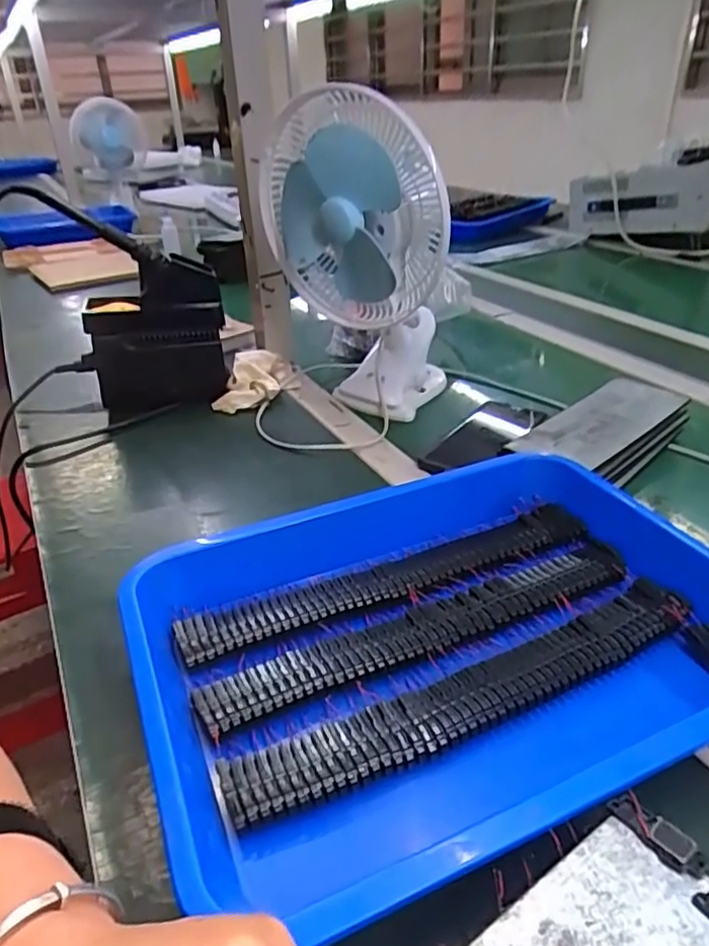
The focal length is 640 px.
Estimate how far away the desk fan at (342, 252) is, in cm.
65.1
